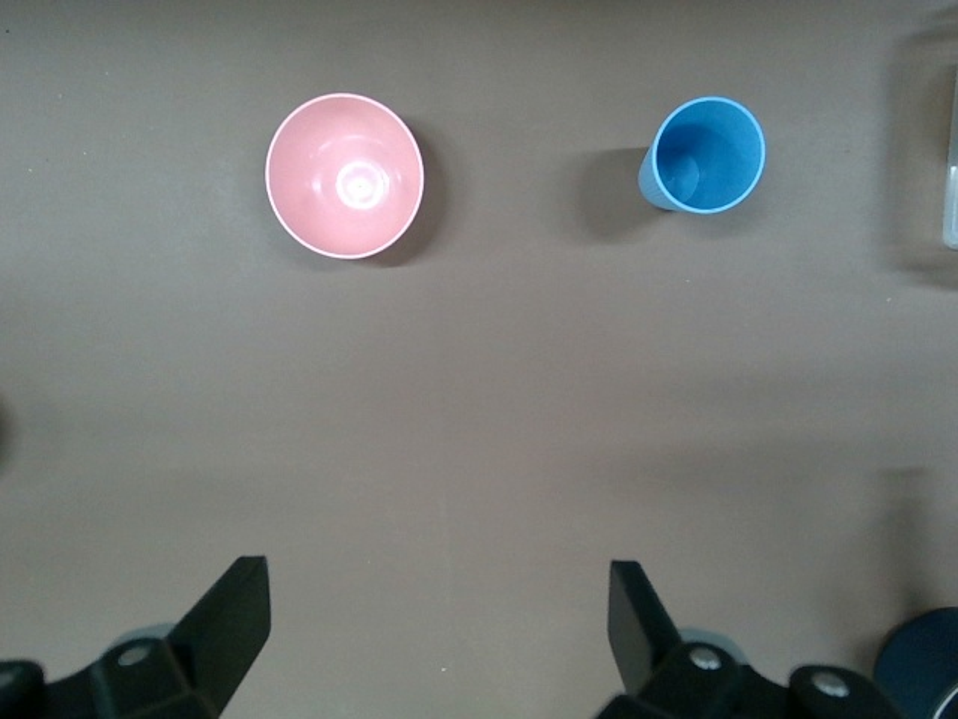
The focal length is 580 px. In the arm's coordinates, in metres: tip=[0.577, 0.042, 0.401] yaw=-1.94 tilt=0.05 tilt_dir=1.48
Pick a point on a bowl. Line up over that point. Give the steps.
Bowl: pixel (345, 161)
Spot straight below the gripper: (488, 369)
Error right in the picture ≈ -0.128 m
Error up in the picture ≈ 0.195 m
Picture right, in the arm's axes = (cos(yaw), sin(yaw)) = (cos(-1.94), sin(-1.94)) = (-0.361, -0.933)
Picture up, in the arm's axes = (-sin(yaw), cos(yaw)) = (0.933, -0.361)
Move = error right × picture right + error up × picture up = -0.128 × (-0.361, -0.933) + 0.195 × (0.933, -0.361) = (0.228, 0.049) m
Goal = tip + move = (0.577, 0.042) + (0.228, 0.049) = (0.805, 0.091) m
Distance to move = √(0.228² + 0.049²) = 0.233 m
Lined up before the move (within 0.02 m)? 0.233 ≥ 0.02, so no
